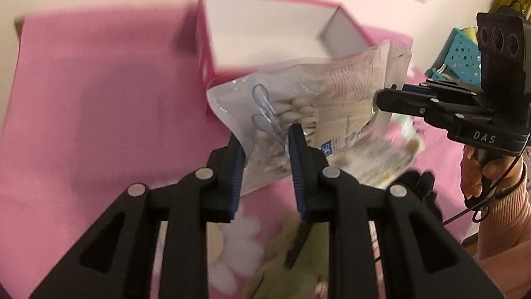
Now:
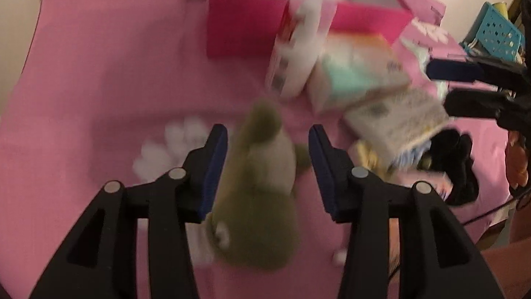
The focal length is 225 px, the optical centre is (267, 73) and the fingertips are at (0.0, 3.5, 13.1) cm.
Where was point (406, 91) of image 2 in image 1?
[368, 141]
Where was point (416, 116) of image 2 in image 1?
[376, 166]
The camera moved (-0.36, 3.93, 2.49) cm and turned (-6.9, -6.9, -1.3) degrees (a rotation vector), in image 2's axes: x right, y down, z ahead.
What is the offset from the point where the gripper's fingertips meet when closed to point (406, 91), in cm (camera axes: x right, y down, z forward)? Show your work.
Same point in image 1: (368, 141)
Lens distortion: too large to triangulate
Depth by eye ≈ 23.6 cm
Right of the camera ≈ 17.0 cm
Down from the camera ≈ 2.2 cm
From the fingertips = (right, down, depth) - fingertips = (17.0, 2.2, 23.6) - (0.0, 3.5, 13.1) = (17.0, -1.3, 10.5) cm
Would closing now pinch that exact spot? no
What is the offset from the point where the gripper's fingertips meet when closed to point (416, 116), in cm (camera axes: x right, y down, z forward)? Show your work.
Same point in image 1: (376, 166)
Lens distortion: too large to triangulate
Depth by eye ≈ 18.9 cm
Right of the camera ≈ 15.2 cm
Down from the camera ≈ 4.3 cm
From the fingertips = (right, down, depth) - fingertips = (15.2, 4.3, 18.9) - (0.0, 3.5, 13.1) = (15.2, 0.8, 5.8) cm
Would closing now pinch that exact spot? no
